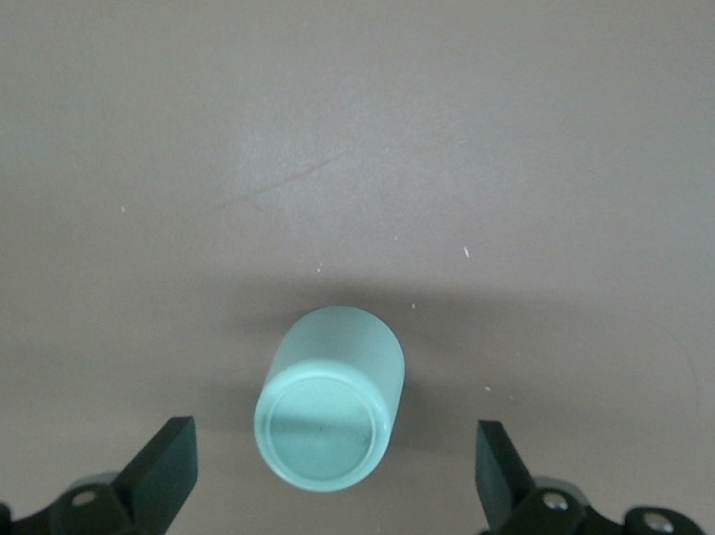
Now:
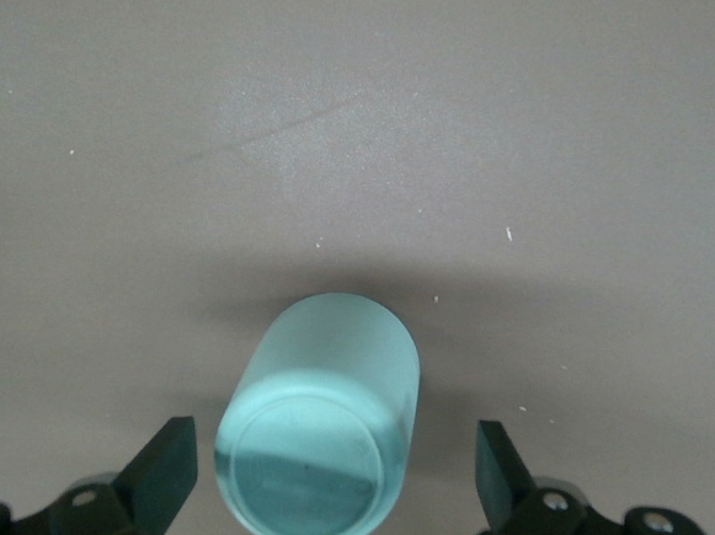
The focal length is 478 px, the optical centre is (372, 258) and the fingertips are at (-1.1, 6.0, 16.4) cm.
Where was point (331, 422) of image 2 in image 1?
[338, 396]
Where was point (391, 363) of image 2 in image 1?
[381, 357]
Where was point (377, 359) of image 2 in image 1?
[370, 354]
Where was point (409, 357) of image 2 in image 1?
[395, 353]
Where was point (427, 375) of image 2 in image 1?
[412, 369]
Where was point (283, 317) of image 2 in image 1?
[296, 326]
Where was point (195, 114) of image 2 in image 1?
[217, 175]
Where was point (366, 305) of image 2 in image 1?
[360, 314]
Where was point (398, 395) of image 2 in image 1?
[386, 379]
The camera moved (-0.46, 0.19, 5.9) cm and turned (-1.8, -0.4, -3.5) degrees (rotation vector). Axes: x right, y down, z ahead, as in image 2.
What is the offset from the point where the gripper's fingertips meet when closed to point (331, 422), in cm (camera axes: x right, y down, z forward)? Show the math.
Same point in image 1: (338, 396)
Lens distortion: small
Without the rotation = (338, 396) rotated by (1.8, 0.4, 3.5) degrees = (334, 378)
Parallax in y = 378 − 422 = -44 px
Pixels from centre = 378 − 258 = 120 px
Depth = (focal length × move down − pixels from centre × move ahead) ÷ parallax = (478 × 0.19 − 120 × 5.9) ÷ (-44) = (90.82 − 708) ÷ (-44) = -617.18 ÷ (-44) = 14.0 cm
Right of the camera = (x − centre x) × depth ÷ focal length = (331 − 372) × 14.0 ÷ 478 = -1.2 cm
Down from the camera = (y − centre y) × depth ÷ focal length = (422 − 258) × 14.0 ÷ 478 = 4.8 cm
Offset = (right, down, depth) − fingertips = (-1.2, 4.8, 14.0) − (-1.1, 6.0, 16.4) = (-0.1, -1.2, -2.4) cm
Would the fingertips close on that exact spot? maybe
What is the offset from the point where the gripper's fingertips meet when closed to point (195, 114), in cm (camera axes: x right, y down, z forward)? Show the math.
Same point in image 1: (217, 175)
Lens distortion: small
Without the rotation = (217, 175) rotated by (1.8, 0.4, 3.5) degrees = (226, 150)
Parallax in y = 150 − 114 = 36 px
Pixels from centre = 150 − 258 = -108 px
Depth = (focal length × move down − pixels from centre × move ahead) ÷ parallax = (478 × 0.19 − (-108) × 5.9) ÷ 36 = (90.82 − (-637.2)) ÷ 36 = 728.02 ÷ 36 = 20.2 cm
Right of the camera = (x − centre x) × depth ÷ focal length = (195 − 372) × 20.2 ÷ 478 = -7.5 cm
Down from the camera = (y − centre y) × depth ÷ focal length = (114 − 258) × 20.2 ÷ 478 = -6.1 cm
Offset = (right, down, depth) − fingertips = (-7.5, -6.1, 20.2) − (-1.1, 6.0, 16.4) = (-6.4, -12.1, 3.8) cm
Would the fingertips close on that exact spot? no
